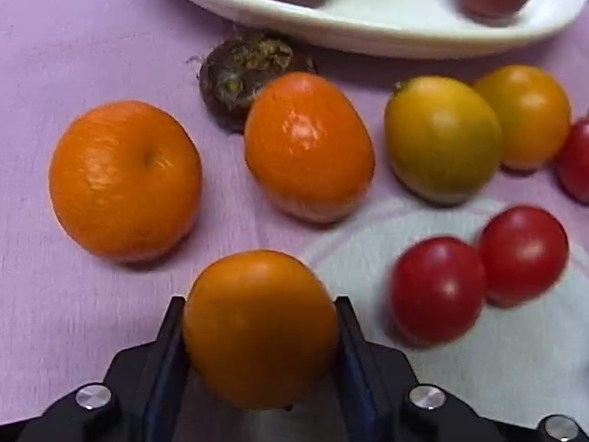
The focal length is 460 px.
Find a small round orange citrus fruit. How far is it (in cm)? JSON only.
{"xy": [260, 329], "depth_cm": 9.3}
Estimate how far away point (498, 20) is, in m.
0.185
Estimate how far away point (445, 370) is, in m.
0.118
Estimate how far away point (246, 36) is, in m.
0.161
